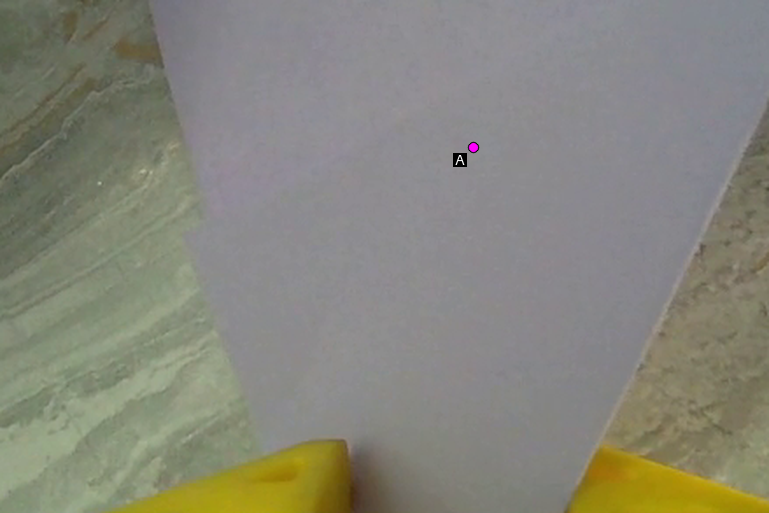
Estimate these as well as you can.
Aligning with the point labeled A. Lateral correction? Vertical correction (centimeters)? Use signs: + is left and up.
[-0.5, 3.6]
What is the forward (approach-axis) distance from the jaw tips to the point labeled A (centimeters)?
3.0
